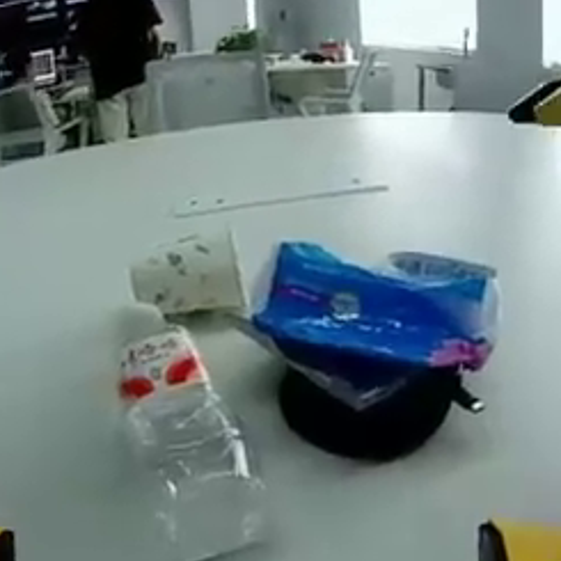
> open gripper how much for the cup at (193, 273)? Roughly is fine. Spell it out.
Six centimetres.
